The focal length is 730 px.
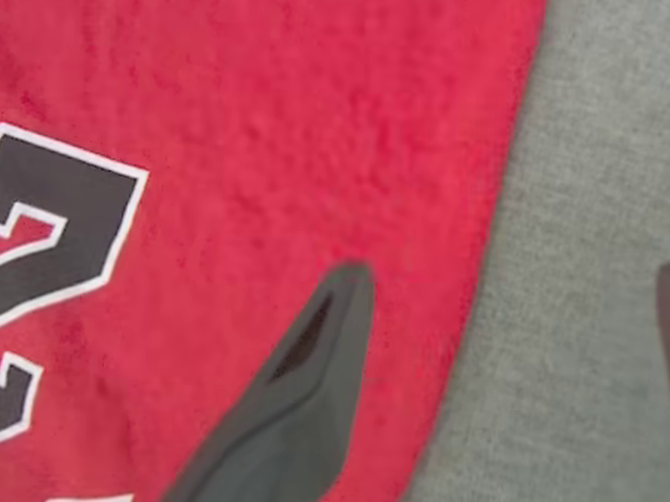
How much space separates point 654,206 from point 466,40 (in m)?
0.071

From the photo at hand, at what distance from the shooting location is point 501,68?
7.82 inches

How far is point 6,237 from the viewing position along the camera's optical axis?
0.728ft

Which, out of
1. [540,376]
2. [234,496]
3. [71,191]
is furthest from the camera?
[71,191]

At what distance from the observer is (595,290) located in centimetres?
18.8

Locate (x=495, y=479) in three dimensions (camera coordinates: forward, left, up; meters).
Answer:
(0.189, -0.042, -0.061)

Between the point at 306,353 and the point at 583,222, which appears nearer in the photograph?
the point at 306,353

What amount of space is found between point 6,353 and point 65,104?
0.230 ft

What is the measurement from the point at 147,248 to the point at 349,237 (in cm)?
5.5

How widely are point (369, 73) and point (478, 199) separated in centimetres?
4.7

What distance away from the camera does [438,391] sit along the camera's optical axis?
193mm

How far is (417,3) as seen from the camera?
20.6cm

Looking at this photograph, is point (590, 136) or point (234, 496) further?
point (590, 136)

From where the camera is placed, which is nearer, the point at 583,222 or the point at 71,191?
the point at 583,222

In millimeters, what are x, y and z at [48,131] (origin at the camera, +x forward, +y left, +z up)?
(222, 78, 34)

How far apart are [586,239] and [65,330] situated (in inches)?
5.64

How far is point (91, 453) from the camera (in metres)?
0.212

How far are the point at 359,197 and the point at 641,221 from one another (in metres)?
0.078

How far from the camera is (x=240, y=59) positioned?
0.214 metres

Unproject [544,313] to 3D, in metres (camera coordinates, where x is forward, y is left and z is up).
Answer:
(0.190, -0.056, -0.017)

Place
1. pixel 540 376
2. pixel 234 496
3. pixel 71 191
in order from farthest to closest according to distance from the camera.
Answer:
pixel 71 191, pixel 540 376, pixel 234 496

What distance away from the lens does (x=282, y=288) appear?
0.204 m

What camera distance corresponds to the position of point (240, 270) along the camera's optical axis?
207 mm
